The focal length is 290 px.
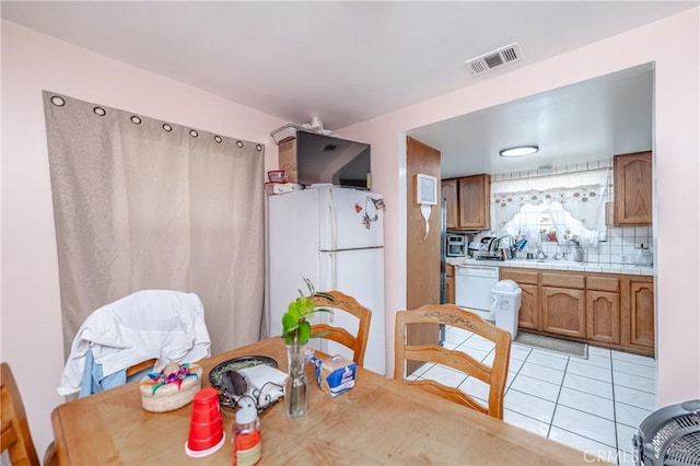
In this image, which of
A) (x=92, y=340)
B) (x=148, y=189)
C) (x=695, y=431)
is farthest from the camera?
(x=148, y=189)

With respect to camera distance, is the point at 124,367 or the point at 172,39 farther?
the point at 172,39

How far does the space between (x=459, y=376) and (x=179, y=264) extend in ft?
8.16

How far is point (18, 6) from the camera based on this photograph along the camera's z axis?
50.1 inches

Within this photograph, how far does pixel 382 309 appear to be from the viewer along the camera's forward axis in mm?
2475

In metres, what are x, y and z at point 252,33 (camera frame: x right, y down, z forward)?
(-0.50, -1.01, 1.45)

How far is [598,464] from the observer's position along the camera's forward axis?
0.67 meters

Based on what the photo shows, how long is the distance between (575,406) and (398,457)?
2219 millimetres

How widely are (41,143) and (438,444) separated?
2.21 meters

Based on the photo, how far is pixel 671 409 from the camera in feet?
3.39

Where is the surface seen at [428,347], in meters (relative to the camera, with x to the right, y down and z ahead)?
(0.32, 0.47, 1.17)

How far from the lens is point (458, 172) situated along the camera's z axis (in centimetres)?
418

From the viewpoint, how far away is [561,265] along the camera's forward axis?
3.41 meters

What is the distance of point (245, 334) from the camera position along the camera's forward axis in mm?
2281

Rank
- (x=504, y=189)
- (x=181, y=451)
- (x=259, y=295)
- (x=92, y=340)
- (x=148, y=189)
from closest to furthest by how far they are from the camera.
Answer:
(x=181, y=451) < (x=92, y=340) < (x=148, y=189) < (x=259, y=295) < (x=504, y=189)

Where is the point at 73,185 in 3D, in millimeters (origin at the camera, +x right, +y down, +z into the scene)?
(-1503, -259, 1552)

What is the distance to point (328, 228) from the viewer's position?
204cm

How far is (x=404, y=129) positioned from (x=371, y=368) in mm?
1987

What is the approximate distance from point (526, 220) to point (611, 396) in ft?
7.96

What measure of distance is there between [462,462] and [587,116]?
2.61 metres

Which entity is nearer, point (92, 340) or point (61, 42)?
point (92, 340)

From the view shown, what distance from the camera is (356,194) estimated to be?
2.22 metres
